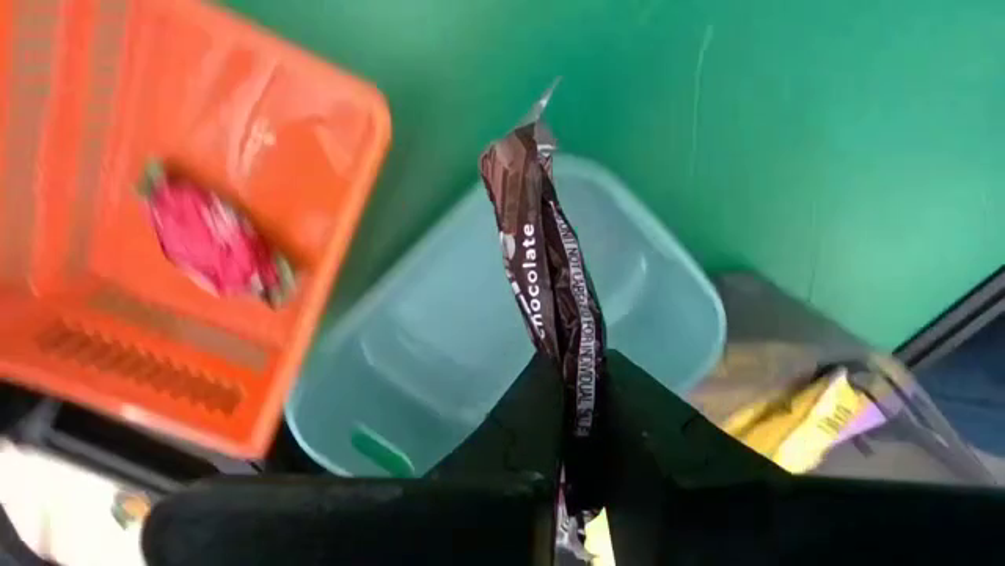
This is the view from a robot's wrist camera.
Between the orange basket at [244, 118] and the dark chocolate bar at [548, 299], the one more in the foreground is the dark chocolate bar.
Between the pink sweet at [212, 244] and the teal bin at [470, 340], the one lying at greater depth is the teal bin.
